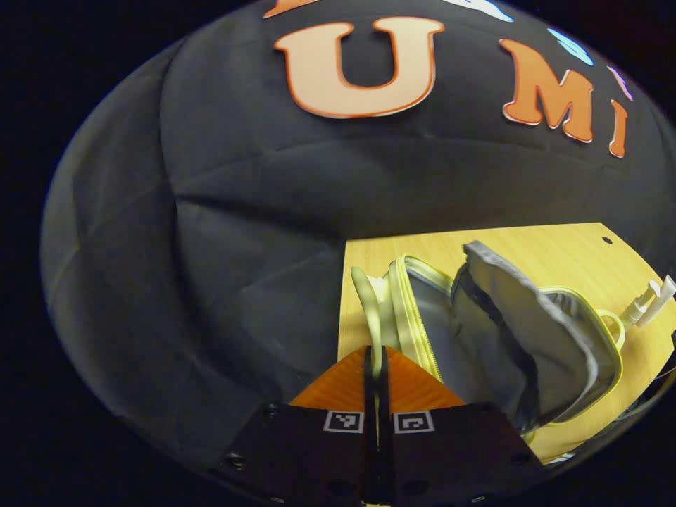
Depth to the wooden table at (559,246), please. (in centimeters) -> 47.2 centimeters
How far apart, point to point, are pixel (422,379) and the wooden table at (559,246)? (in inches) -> 31.0 inches
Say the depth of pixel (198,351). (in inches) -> 19.8 inches
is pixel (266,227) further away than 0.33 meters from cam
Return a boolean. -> True
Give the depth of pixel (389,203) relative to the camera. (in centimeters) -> 57.3 centimeters
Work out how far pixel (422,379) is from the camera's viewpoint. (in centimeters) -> 9.1 centimeters
